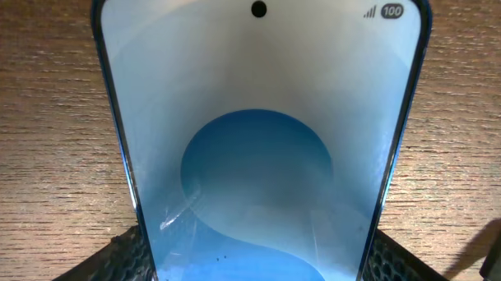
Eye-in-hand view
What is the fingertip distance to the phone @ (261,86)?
5.9 cm
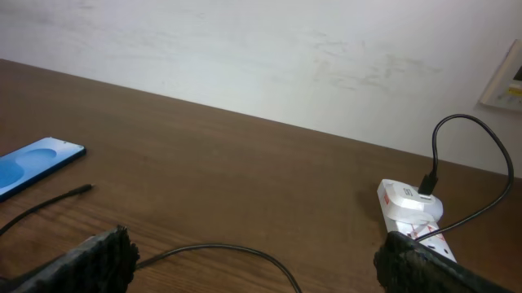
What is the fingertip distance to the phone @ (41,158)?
40.9 cm
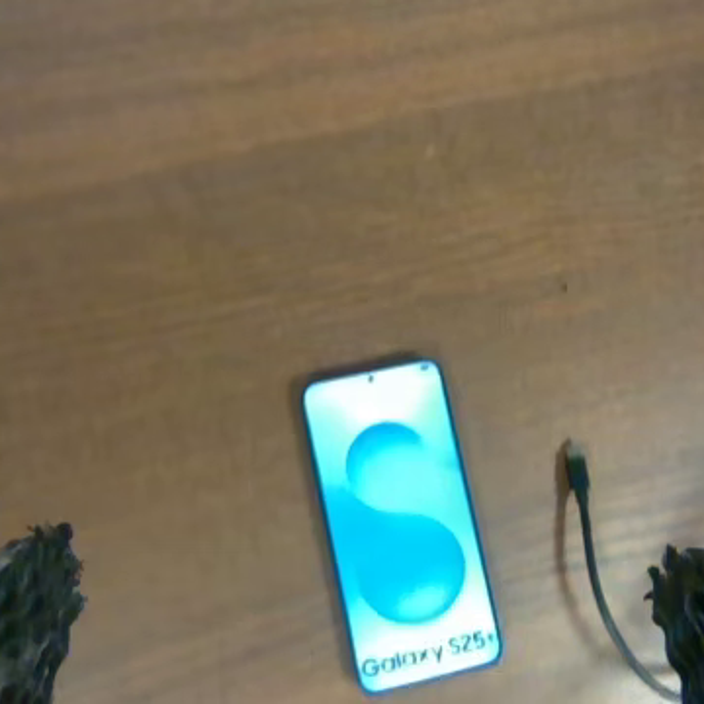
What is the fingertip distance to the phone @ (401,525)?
23.4 cm
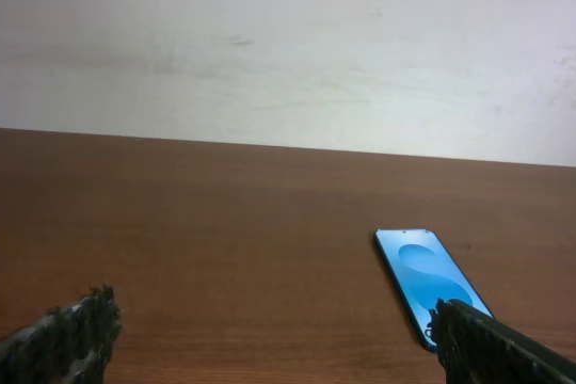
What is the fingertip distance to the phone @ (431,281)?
29.6 cm
